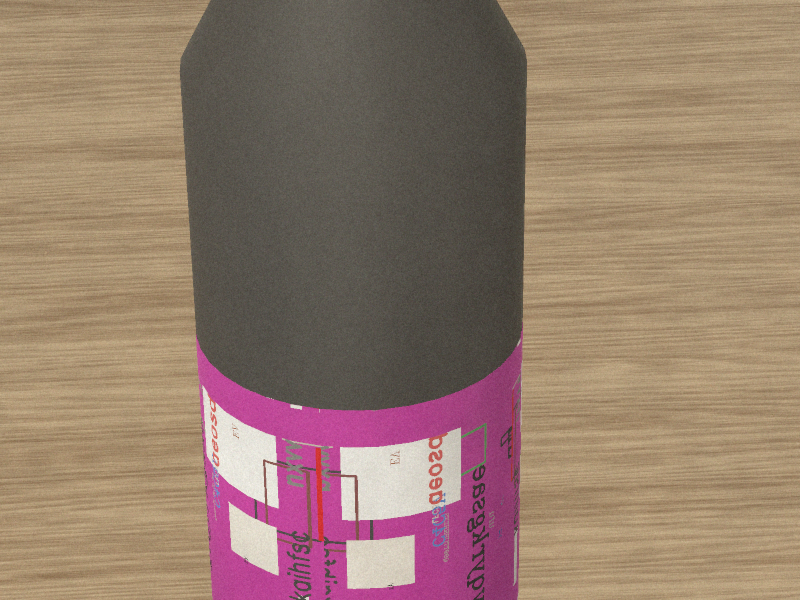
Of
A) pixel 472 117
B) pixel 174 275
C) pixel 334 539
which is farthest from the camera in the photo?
pixel 174 275

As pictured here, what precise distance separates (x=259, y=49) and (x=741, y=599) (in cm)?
166.9

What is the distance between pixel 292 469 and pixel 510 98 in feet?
0.372

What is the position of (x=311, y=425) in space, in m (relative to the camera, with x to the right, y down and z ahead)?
(-0.023, 0.032, 0.626)

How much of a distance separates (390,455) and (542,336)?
195.4cm

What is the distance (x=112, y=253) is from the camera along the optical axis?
274.0 centimetres

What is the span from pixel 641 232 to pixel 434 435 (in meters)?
2.157

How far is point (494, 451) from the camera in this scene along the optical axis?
65.0cm

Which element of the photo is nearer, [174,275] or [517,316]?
[517,316]

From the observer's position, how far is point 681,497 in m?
2.324

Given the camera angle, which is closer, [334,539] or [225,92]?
[225,92]

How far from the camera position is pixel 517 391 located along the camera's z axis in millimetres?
657

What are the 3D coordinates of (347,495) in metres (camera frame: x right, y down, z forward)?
(-0.014, 0.051, 0.635)

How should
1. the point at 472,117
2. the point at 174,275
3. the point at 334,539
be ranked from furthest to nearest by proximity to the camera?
1. the point at 174,275
2. the point at 334,539
3. the point at 472,117

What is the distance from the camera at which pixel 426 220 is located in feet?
1.961

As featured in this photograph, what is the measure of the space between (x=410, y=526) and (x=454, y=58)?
5.10 inches

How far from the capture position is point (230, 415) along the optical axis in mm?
641

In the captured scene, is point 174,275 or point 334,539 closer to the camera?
point 334,539

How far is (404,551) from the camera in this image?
0.646 meters

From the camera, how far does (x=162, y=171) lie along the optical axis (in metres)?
2.909

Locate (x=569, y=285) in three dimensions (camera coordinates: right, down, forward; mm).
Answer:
(185, -16, 2668)

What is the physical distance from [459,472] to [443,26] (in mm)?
123

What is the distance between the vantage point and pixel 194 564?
224.1cm
